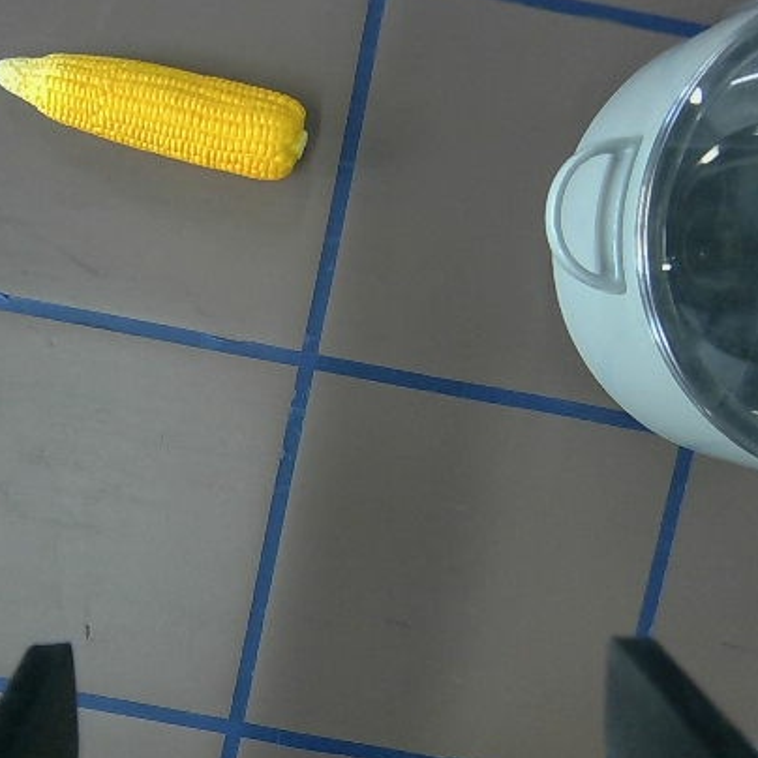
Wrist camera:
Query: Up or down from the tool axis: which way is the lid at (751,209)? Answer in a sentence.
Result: For pointing at the lid at (751,209), the required vertical shift in the end effector's frame is up.
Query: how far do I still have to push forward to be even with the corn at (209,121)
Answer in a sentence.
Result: Along where the gripper points, the separation between its tips and the corn at (209,121) is 33.6 centimetres.
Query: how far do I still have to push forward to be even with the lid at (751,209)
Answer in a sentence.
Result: Along where the gripper points, the separation between its tips and the lid at (751,209) is 33.9 centimetres.
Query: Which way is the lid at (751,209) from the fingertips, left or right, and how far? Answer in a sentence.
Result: The TCP must translate sideways to align with the lid at (751,209), by 26.1 centimetres to the right.
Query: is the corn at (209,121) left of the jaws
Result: yes
